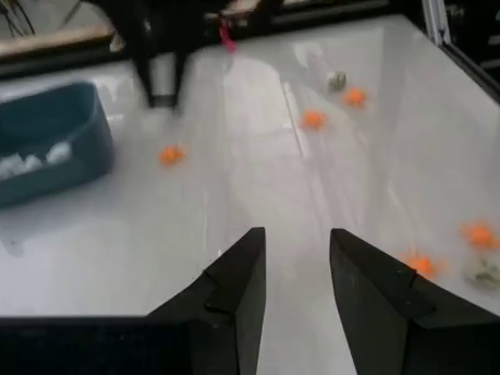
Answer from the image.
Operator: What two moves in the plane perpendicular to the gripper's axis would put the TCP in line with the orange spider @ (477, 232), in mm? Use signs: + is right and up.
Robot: 142, -66
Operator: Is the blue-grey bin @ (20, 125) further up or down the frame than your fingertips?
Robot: Up
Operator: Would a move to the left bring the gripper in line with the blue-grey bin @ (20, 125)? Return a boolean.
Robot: True
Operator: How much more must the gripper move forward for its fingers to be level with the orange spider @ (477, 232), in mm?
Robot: 130
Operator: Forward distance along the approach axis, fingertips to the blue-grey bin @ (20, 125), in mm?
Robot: 281
